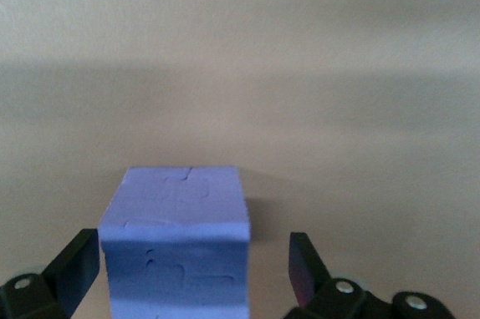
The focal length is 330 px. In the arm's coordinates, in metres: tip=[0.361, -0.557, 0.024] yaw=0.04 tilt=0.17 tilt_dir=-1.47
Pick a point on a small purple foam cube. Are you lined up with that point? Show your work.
Small purple foam cube: at (176, 247)
Going straight down, the gripper lands at: (194, 247)
Gap right in the picture ≈ -0.005 m
Gap up in the picture ≈ 0.024 m
Picture right, in the arm's axes = (cos(yaw), sin(yaw)) = (cos(0.04), sin(0.04)) = (0.999, 0.040)
Picture up, in the arm's axes = (-sin(yaw), cos(yaw)) = (-0.040, 0.999)
Move = gap right · picture right + gap up · picture up = -0.005 · (0.999, 0.040) + 0.024 · (-0.040, 0.999) = (-0.006, 0.024) m
New position = tip + move = (0.361, -0.557) + (-0.006, 0.024) = (0.355, -0.533) m
Distance to move = √((-0.006)² + 0.024²) = 0.025 m
Lined up (within 0.02 m)? 0.025 ≥ 0.02, so no
